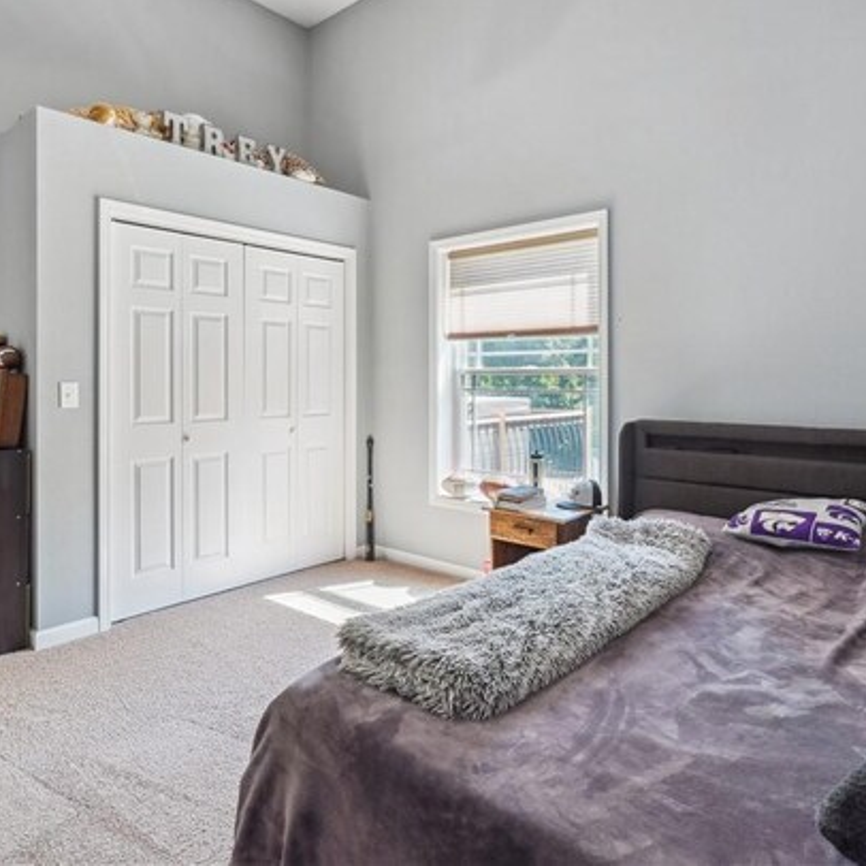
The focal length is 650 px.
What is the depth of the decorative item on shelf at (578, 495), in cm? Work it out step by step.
Opposite edges: (557, 504), (604, 504)
Actual size ≈ 23.7 cm
Size in pixels = 604 - 557 = 47 px
Depth = focal length × actual size / size in pixels = 650 × 23.7 / 47 = 327.8 cm
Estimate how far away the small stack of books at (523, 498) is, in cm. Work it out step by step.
Opposite edges: (495, 500), (546, 500)
Actual size ≈ 25.9 cm
Size in pixels = 546 - 495 = 51 px
Depth = focal length × actual size / size in pixels = 650 × 25.9 / 51 = 330.1 cm
